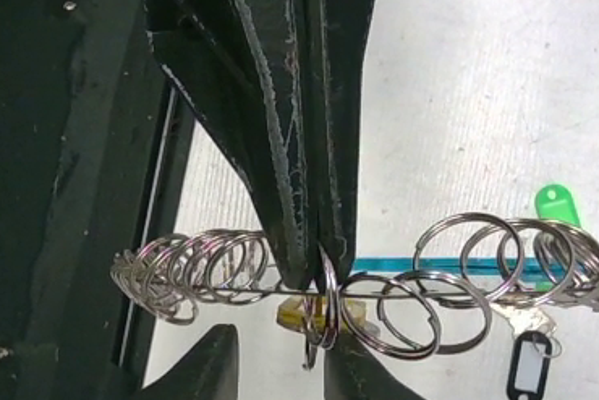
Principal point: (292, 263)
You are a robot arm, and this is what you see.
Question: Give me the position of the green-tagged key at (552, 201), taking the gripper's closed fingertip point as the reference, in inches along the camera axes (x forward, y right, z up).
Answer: (9.6, 6.4, 2.2)

